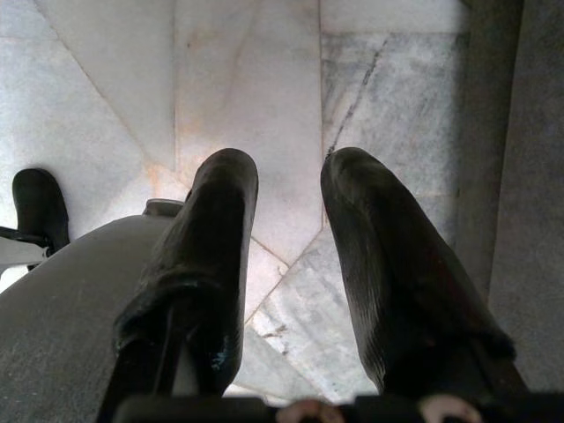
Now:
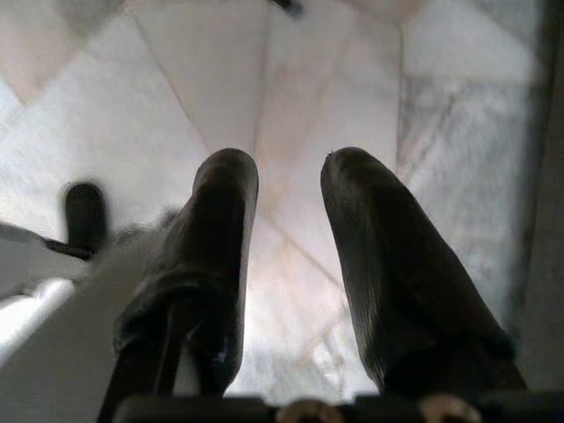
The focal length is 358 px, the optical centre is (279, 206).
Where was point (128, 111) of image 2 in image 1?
[35, 92]
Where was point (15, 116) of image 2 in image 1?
out of view
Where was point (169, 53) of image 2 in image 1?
[71, 26]
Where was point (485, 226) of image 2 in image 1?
[418, 183]
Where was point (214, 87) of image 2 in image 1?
[124, 60]
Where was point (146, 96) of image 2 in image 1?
[53, 75]
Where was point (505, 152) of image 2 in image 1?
[434, 105]
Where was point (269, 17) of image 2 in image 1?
out of view
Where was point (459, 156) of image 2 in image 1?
[387, 113]
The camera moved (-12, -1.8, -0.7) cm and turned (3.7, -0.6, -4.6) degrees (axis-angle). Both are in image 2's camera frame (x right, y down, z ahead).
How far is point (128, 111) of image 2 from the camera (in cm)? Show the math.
Match in image 1: (35, 92)
Lens distortion: small
Corrected for the turn = (35, 92) rotated by (-3.7, 0.6, 4.6) degrees = (54, 99)
Parallax in x = 54 - 128 = -74 px
Pixels from centre = 54 - 279 = -225 px
Depth = (focal length * move right - pixels from centre * move ahead) / parallax = (358 * (-12) - (-225) * (-0.7)) / (-74) = (-4296 - 157.5) / (-74) = -4453.5 / (-74) = 60.2 cm
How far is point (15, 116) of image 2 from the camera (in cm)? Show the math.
Match in image 1: out of view, so can't triangulate
Depth by eye ~ 59.7 cm
